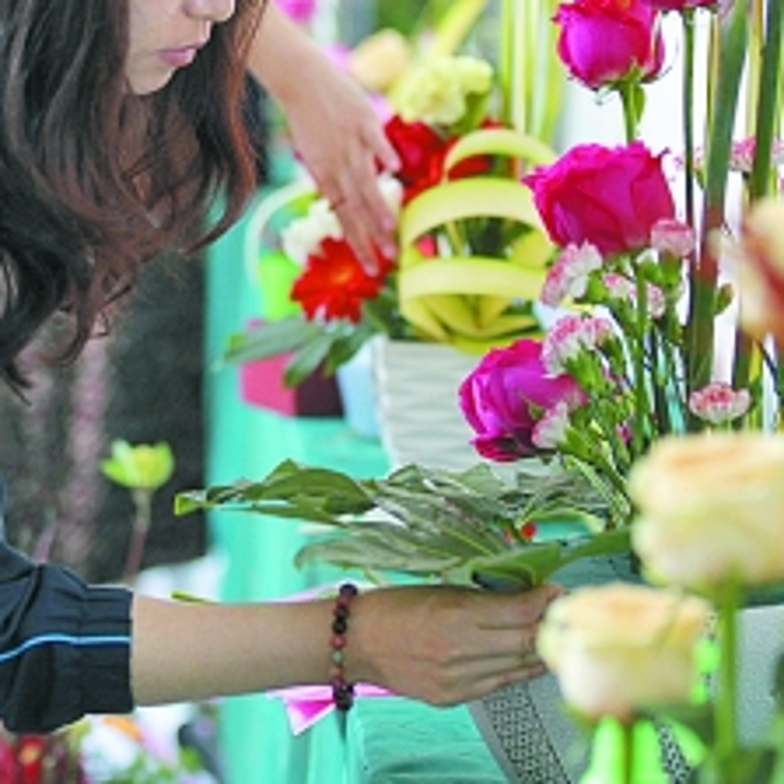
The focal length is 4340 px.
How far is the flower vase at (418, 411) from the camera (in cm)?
297.1
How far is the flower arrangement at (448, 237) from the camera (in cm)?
317.9
